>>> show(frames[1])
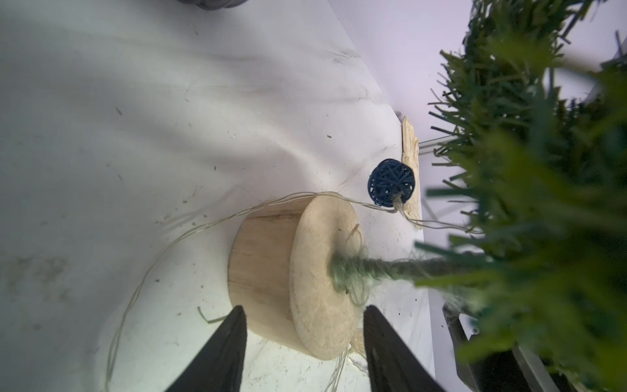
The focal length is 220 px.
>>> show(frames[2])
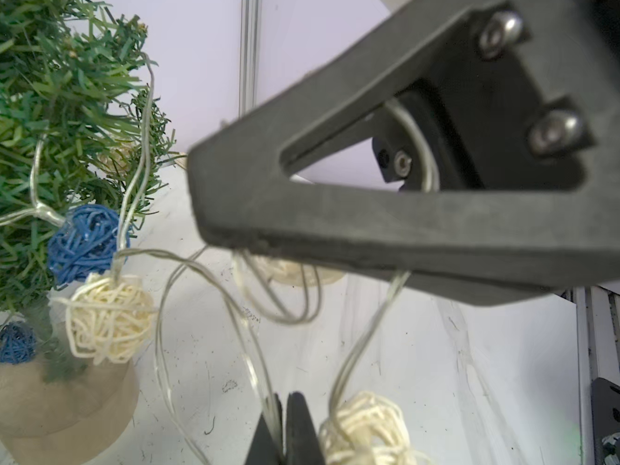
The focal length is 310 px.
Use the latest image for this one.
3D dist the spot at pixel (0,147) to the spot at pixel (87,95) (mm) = 33
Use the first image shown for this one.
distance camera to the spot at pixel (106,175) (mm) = 93
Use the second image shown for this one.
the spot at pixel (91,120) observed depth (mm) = 117
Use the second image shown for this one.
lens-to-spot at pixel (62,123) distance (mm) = 113
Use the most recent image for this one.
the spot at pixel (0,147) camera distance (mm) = 99
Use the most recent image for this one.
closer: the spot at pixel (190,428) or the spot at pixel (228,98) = spot at pixel (190,428)
